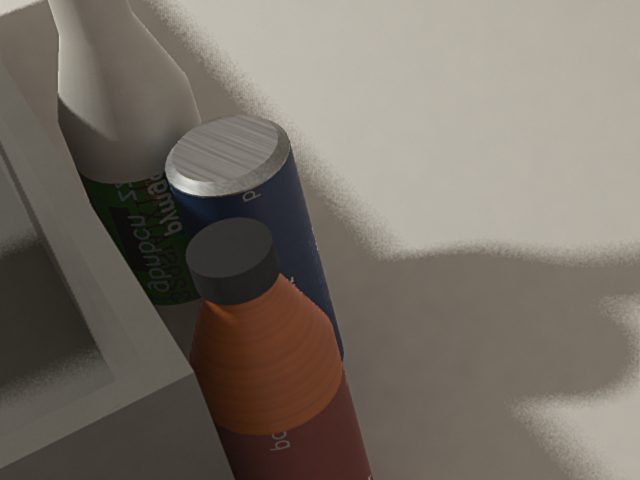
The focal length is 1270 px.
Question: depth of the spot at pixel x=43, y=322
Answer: 0.666 metres

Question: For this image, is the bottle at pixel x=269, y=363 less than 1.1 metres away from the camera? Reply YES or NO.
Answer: YES

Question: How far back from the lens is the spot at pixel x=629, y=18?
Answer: 0.777 metres

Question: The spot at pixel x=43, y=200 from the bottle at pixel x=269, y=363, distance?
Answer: 0.124 metres

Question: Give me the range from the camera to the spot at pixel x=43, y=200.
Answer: 0.499 metres

